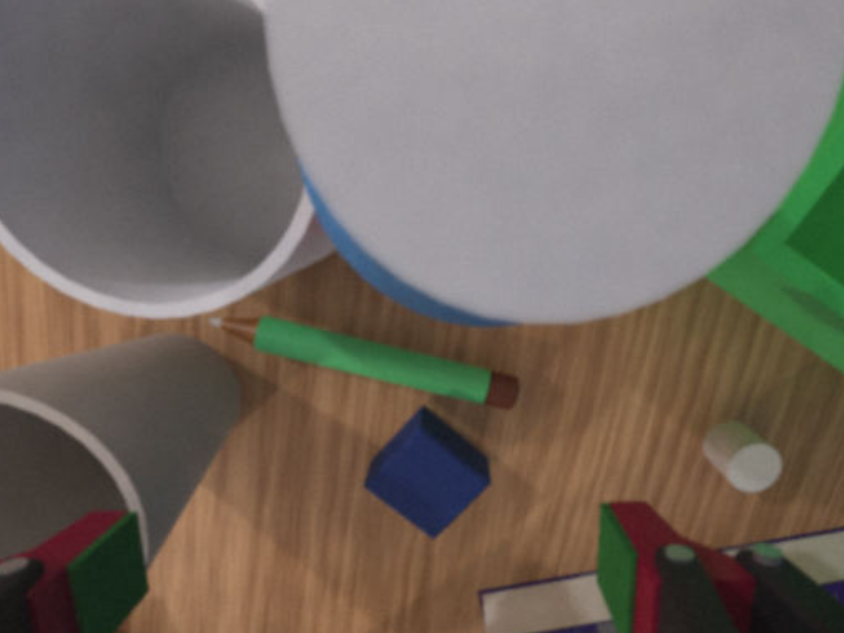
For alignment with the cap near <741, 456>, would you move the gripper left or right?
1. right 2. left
1
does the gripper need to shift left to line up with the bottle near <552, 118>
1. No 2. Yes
1
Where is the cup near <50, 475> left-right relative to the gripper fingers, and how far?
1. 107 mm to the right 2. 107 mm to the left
2
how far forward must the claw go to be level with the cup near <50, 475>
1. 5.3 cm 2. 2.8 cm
1
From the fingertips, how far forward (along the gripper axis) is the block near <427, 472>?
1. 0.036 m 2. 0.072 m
2
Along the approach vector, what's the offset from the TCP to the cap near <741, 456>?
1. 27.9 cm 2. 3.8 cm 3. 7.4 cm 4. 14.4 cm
3
